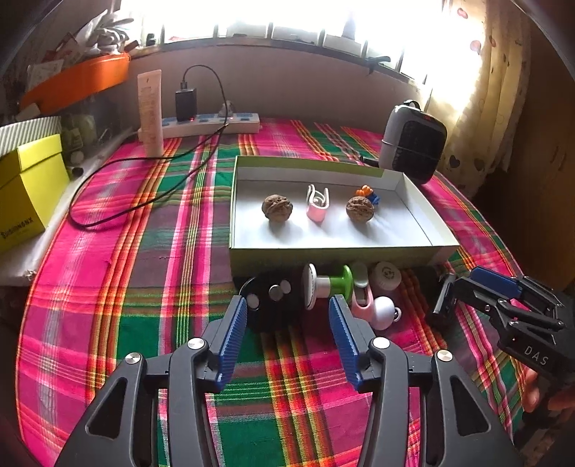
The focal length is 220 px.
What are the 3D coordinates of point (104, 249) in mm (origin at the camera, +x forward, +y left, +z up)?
(167, 185, -6)

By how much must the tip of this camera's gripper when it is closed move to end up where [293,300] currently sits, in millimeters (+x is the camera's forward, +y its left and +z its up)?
(20, -4, -5)

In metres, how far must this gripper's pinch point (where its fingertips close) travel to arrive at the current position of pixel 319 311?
0.046

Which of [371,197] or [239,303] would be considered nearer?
[239,303]

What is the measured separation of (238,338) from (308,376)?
0.225 feet

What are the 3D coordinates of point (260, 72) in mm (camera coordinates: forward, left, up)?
(437, 68, 434)

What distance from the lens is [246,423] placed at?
102 mm

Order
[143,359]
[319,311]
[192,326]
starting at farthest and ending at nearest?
[319,311], [192,326], [143,359]

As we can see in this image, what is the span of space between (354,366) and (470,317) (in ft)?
0.678

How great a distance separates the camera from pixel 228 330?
0.085 metres

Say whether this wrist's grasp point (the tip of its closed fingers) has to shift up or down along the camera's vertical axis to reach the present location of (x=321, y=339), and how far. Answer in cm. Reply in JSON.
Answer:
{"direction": "down", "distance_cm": 3.4}

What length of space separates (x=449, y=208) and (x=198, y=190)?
1.337ft

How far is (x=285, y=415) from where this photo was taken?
4.29 inches

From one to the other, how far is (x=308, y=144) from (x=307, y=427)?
1.376ft

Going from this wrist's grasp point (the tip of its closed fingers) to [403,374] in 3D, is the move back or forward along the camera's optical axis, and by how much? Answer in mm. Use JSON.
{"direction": "back", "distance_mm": 74}

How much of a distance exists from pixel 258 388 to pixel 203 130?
16.61 inches

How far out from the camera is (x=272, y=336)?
14.7 cm

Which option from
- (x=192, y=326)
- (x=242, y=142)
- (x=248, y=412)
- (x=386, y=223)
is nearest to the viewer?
(x=248, y=412)

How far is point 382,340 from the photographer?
0.075 metres

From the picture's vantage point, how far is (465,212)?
0.333 meters

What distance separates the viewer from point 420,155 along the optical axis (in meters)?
0.302

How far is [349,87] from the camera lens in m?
0.502

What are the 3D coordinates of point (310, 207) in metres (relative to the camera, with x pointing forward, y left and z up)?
(0.227, -0.024, 0.037)

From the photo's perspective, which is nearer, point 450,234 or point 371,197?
point 450,234

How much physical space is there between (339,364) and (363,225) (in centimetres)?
15.6

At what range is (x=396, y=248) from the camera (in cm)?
17.4

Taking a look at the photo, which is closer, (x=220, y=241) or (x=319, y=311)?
(x=319, y=311)
